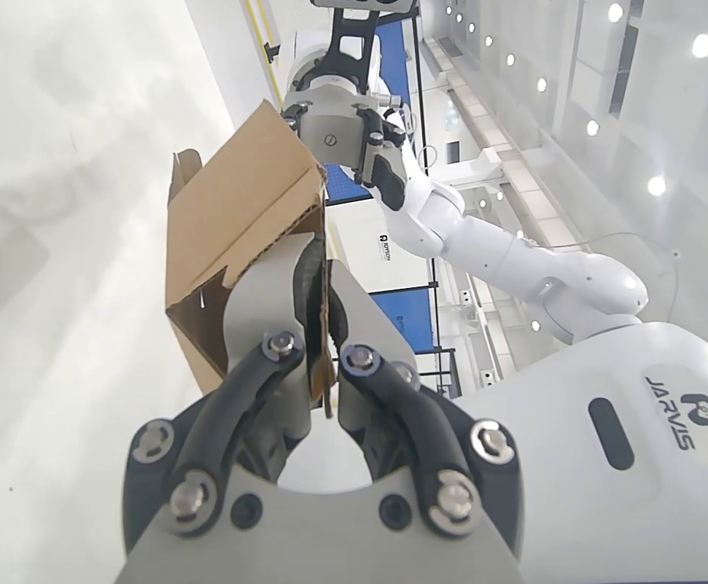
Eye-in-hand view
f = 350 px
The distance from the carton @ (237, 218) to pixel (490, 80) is 24.3 ft.
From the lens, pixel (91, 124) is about 0.9 ft away.
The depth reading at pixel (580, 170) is 15.8 ft.
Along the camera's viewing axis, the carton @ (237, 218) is 0.4 ft out.
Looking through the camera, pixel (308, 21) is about 8.0 ft away.
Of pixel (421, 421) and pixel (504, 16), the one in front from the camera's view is pixel (421, 421).
